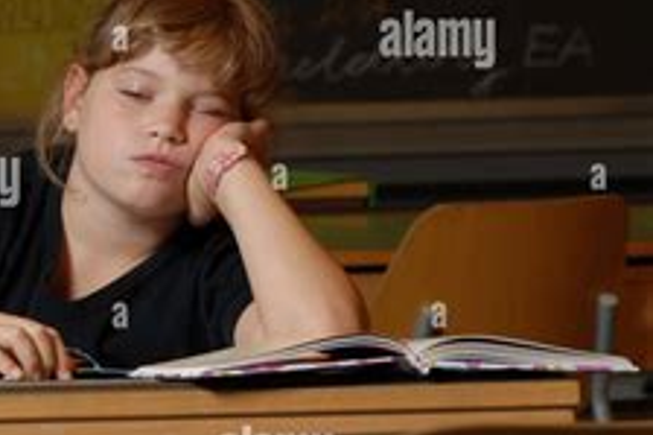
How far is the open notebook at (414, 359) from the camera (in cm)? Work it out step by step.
Endpoints: (130, 371), (631, 362)
Real size ~ 34.2 cm
Apparent size = sqrt((631 - 130)**2 + (371 - 362)**2) = 501 px
Focal length ~ 2490 px
Depth = focal length * real size / apparent size = 2490 * 34.2 / 501 = 170.0 cm
